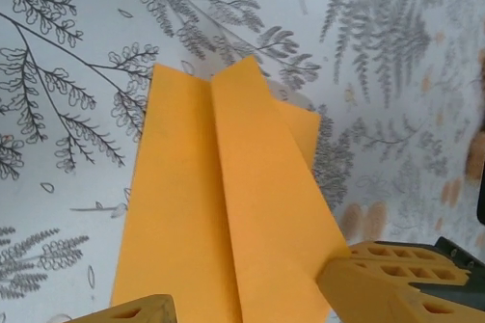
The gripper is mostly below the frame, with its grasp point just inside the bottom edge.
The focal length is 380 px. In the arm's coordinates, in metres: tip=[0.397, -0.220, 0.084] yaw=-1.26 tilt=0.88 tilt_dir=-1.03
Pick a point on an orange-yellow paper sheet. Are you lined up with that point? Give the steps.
Orange-yellow paper sheet: at (176, 251)
Spot straight below the gripper: (129, 233)
Offset right in the picture ≈ 0.019 m
Offset up in the picture ≈ -0.015 m
Picture right, in the arm's axes = (cos(yaw), sin(yaw)) = (cos(-1.26), sin(-1.26)) = (0.306, -0.952)
Picture up, in the arm's axes = (-sin(yaw), cos(yaw)) = (0.952, 0.306)
Move = offset right * picture right + offset up * picture up = 0.019 * (0.306, -0.952) + (-0.015) * (0.952, 0.306) = (-0.008, -0.023) m
New position = tip + move = (0.397, -0.220) + (-0.008, -0.023) = (0.389, -0.243) m
Distance to move = sqrt((-0.008)^2 + (-0.023)^2) = 0.024 m
Lined up (within 0.02 m)? 0.024 >= 0.02, so no
